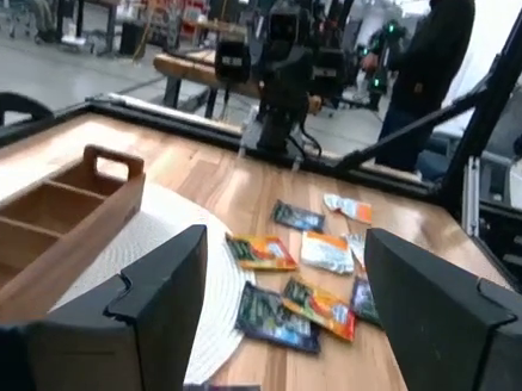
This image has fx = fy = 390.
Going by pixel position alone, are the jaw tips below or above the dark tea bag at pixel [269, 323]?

Above.

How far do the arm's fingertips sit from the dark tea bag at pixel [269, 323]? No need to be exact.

~26 centimetres.

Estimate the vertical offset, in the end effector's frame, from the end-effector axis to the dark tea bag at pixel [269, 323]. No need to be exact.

Down by 18 centimetres.

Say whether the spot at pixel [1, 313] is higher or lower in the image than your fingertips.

Lower.

